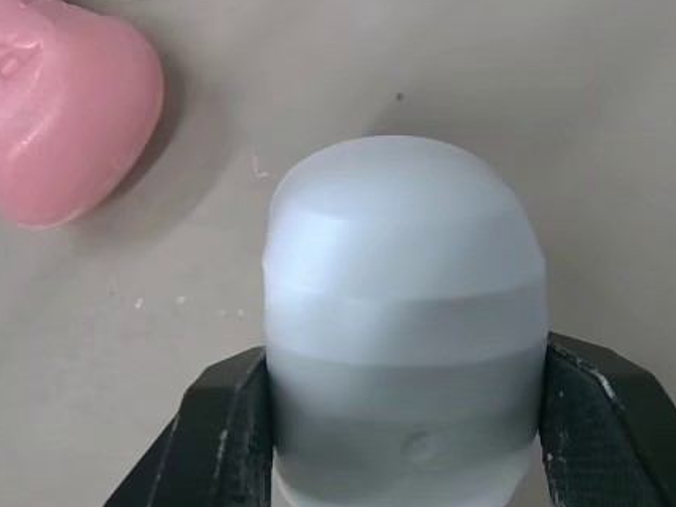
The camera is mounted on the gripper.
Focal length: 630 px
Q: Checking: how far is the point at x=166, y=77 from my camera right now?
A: 134 mm
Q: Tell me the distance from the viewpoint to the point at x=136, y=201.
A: 133 mm
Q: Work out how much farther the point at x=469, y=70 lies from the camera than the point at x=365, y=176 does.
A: 28 mm
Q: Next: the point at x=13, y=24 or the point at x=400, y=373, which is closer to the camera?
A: the point at x=400, y=373
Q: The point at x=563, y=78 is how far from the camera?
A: 112 mm
